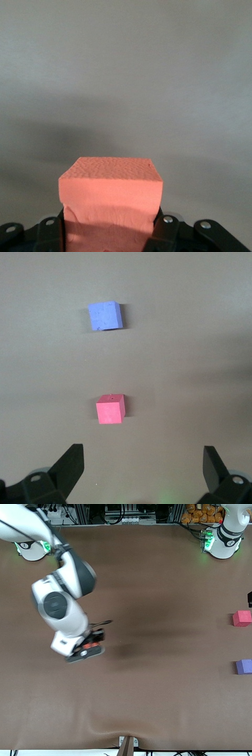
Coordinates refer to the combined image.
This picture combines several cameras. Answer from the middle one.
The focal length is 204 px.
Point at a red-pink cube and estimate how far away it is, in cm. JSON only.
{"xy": [111, 409], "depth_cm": 51.9}
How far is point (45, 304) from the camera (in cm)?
50.8
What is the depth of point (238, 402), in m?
0.568
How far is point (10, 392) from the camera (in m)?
0.573
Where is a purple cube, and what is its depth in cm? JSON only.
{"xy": [105, 316], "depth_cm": 45.9}
